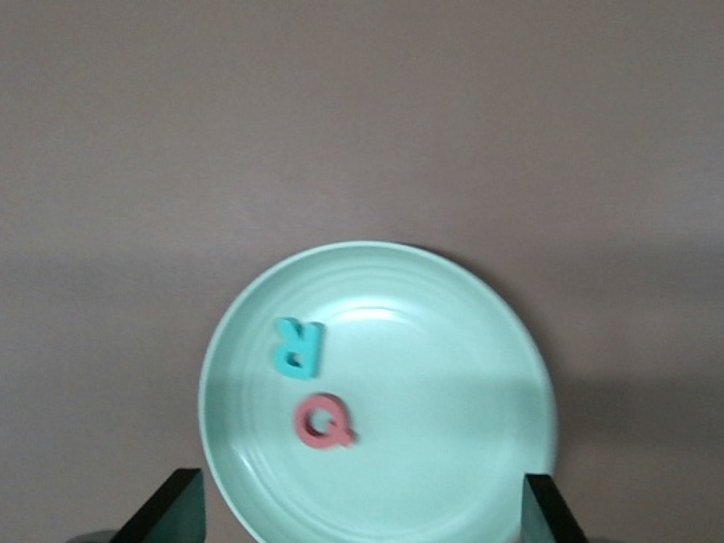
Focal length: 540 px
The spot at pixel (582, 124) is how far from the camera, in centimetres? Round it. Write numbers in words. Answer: twenty-nine centimetres
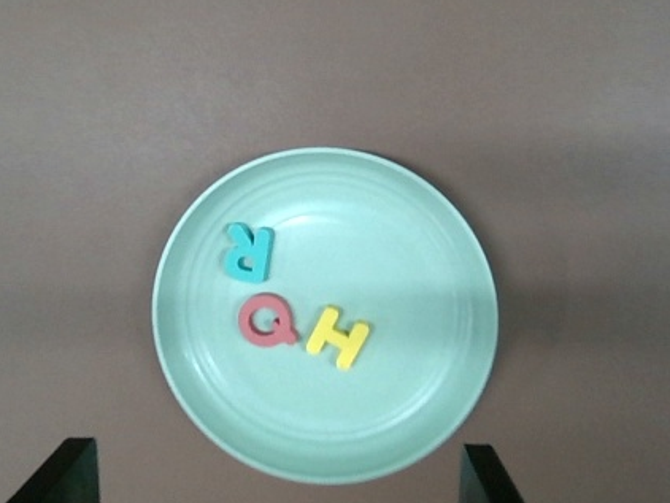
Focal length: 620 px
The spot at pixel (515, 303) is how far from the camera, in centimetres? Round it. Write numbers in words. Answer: thirty-seven centimetres
